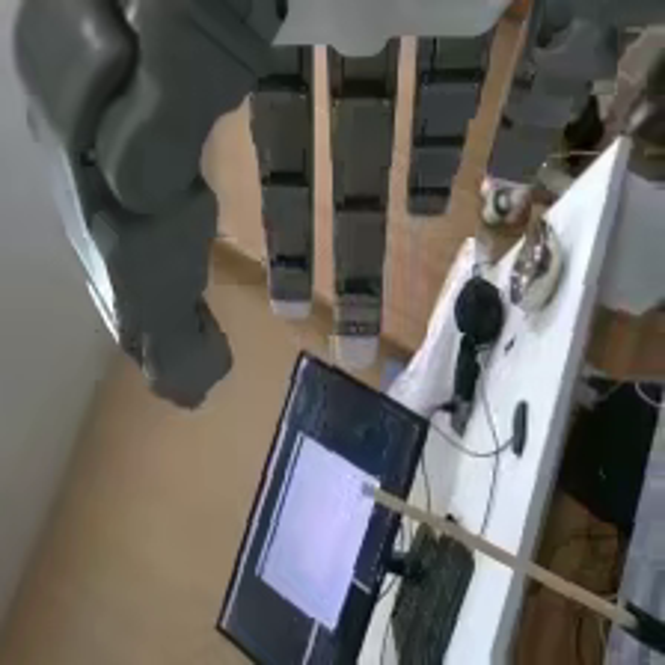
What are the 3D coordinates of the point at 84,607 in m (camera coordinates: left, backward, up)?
(1.558, -2.491, -1.288)

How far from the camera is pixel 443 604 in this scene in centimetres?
68.3

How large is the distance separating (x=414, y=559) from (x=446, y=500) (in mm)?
131

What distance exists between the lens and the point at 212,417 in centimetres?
260.5

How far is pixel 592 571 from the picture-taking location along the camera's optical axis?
141.0 cm

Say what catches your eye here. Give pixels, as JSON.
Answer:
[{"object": "chopstick", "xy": [488, 550]}]

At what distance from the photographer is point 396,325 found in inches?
95.86

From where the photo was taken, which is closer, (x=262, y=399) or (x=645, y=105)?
(x=645, y=105)

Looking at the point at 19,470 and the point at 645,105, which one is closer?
the point at 645,105

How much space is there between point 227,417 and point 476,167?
2076 mm

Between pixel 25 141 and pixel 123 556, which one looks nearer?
pixel 25 141

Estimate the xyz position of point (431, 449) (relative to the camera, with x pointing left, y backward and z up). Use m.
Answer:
(-0.269, -1.149, -0.254)

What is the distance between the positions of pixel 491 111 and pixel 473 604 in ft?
9.06

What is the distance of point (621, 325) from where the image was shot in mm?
1723

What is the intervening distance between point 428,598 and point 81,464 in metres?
2.58

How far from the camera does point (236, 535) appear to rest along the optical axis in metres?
2.51

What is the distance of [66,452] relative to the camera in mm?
2540

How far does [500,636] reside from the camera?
0.53 m
